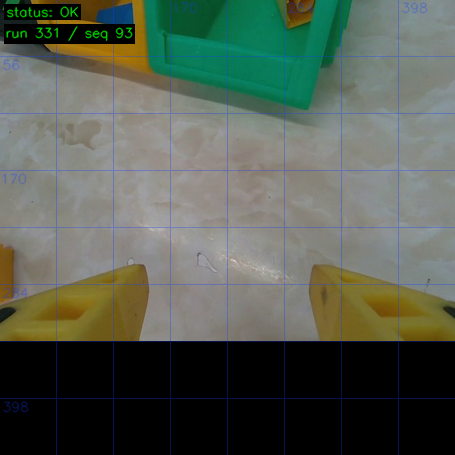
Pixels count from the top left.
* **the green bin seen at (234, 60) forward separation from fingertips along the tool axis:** 12.1 cm
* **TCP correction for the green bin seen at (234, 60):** 0.5 cm right; 6.0 cm up
